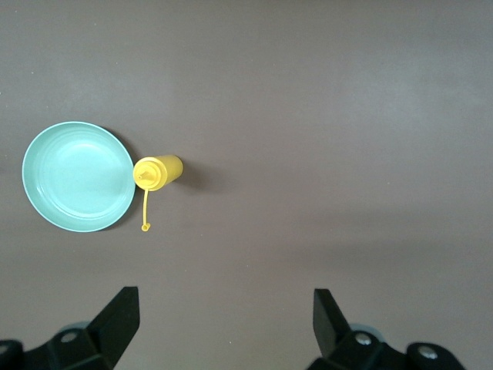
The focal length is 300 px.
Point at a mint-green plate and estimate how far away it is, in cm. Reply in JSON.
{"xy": [78, 167], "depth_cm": 54.2}
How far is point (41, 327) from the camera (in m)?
0.60
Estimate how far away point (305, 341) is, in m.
0.61
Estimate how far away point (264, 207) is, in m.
0.57
